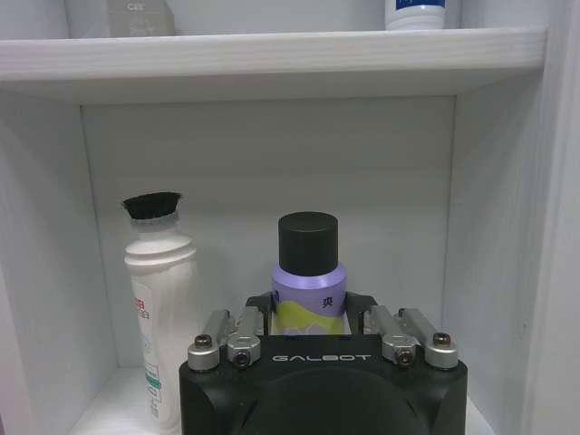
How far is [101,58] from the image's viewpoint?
0.169 meters

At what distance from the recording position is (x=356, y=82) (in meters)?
0.202

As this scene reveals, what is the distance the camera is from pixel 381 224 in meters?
0.272

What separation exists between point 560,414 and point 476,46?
0.575 feet

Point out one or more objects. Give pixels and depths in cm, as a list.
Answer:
- black cap (308, 245): 20.5 cm

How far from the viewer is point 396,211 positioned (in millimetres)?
270

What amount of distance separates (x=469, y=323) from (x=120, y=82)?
0.253m

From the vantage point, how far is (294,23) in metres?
0.245

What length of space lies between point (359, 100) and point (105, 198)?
20.0cm

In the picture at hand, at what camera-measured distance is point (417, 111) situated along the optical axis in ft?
0.842

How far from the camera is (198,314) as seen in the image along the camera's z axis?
0.688 feet

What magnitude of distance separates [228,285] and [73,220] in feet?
0.385

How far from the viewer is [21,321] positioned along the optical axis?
0.186 m

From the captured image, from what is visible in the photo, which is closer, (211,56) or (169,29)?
(211,56)

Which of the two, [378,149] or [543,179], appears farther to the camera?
[378,149]

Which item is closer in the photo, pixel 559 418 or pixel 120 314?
pixel 559 418

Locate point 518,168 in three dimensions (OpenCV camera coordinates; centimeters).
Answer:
(11.5, -2.7, 17.8)

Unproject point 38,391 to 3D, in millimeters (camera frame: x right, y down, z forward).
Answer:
(-140, 94, 197)
